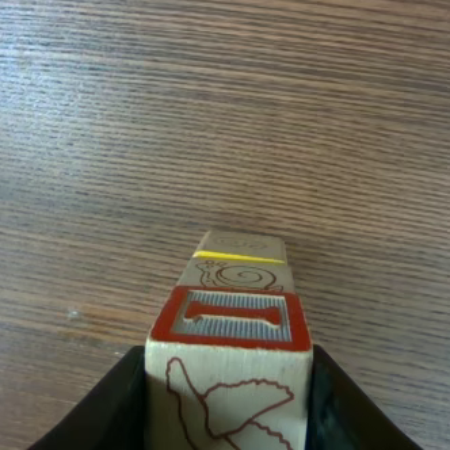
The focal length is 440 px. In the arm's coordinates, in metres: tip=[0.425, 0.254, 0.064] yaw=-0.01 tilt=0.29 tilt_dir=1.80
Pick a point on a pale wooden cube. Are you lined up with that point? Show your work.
Pale wooden cube: pixel (228, 343)
Spot straight below the gripper: (225, 366)
Offset right in the image ≈ 0.001 m
Offset up in the image ≈ 0.012 m
Image right, in the arm's axes = (cos(yaw), sin(yaw)) = (cos(-0.01), sin(-0.01)) = (1.000, -0.010)
Image up, in the arm's axes = (-sin(yaw), cos(yaw)) = (0.010, 1.000)
Move = offset right × image right + offset up × image up = 0.001 × (1.000, -0.010) + 0.012 × (0.010, 1.000) = (0.001, 0.012) m
Target = tip + move = (0.425, 0.254) + (0.001, 0.012) = (0.426, 0.266) m
Distance to move = √(0.001² + 0.012²) = 0.012 m
Lined up (within 0.02 m)? 0.012 < 0.02, so yes
